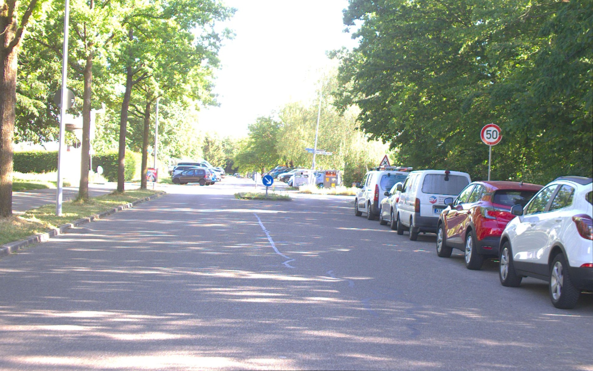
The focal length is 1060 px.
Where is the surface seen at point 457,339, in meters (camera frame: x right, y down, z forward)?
(1.55, 1.49, 10.07)

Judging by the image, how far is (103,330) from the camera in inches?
391

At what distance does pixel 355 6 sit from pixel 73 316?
41474 mm

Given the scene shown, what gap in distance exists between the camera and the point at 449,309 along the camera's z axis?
12294 millimetres

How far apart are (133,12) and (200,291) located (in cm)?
2436

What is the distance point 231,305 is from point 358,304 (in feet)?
4.97

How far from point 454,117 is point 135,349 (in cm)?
2614

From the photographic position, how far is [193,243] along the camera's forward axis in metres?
21.5

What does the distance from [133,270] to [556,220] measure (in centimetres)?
615

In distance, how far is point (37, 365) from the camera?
817 centimetres

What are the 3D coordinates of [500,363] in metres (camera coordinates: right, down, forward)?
(1.73, 1.52, 8.91)

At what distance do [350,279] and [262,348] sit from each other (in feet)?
20.2

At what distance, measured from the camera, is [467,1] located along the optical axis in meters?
35.5

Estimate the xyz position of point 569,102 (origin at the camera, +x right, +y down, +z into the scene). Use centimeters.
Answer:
(577, -165, 2220)

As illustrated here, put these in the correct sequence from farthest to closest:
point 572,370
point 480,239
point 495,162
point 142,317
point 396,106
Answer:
point 396,106 > point 495,162 > point 480,239 > point 142,317 > point 572,370

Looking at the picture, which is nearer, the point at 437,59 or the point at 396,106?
the point at 437,59

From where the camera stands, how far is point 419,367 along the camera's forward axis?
853cm

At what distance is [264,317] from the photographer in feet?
36.2

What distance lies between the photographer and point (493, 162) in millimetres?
33886

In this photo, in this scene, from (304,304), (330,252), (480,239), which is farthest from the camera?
(330,252)

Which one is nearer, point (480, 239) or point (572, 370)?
point (572, 370)

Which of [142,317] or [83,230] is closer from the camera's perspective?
[142,317]

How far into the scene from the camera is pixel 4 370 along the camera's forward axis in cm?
796
